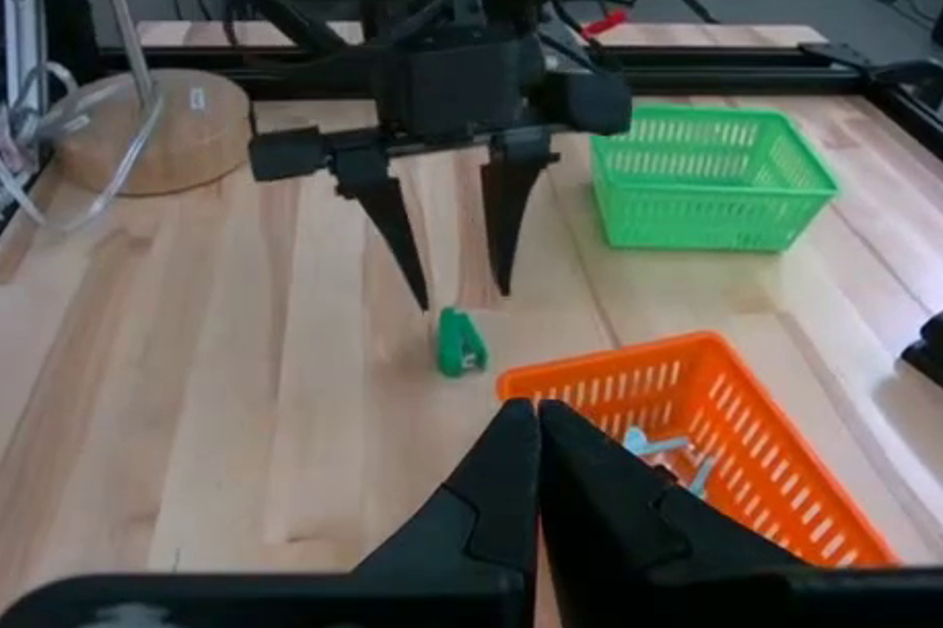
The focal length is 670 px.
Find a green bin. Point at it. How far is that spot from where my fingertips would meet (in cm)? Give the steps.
Where the fingertips would meet: at (549, 438), depth ≈ 10.9 cm
Green bin: at (734, 198), depth ≈ 42.2 cm
Ahead = object depth - fingertip depth = 42.2 - 10.9 = 31.3 cm
Right of the fingertips ≈ 14.7 cm
Down from the fingertips ≈ -9.8 cm
Straight-line distance = √(ahead² + right² + down²) = √(31.3² + 14.7² + (-9.8)²) = 35.9 cm
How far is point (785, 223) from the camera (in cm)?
43.6
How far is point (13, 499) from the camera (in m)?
0.294
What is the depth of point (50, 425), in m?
0.324
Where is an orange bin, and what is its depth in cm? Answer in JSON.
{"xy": [670, 386], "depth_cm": 32.1}
